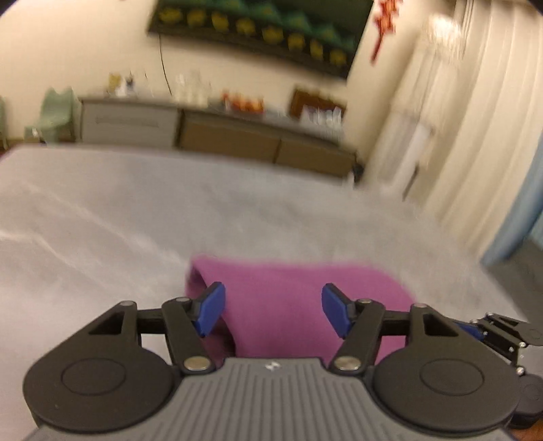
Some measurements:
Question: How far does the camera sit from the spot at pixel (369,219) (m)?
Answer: About 0.564 m.

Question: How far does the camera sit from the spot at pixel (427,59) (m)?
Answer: About 1.297 m.

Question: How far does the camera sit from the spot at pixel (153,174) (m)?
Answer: About 0.443 m.

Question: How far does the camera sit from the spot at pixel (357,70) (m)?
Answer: About 1.583 m.

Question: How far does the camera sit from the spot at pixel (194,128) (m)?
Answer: About 1.297 m.

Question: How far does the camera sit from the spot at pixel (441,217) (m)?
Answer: About 1.695 m.

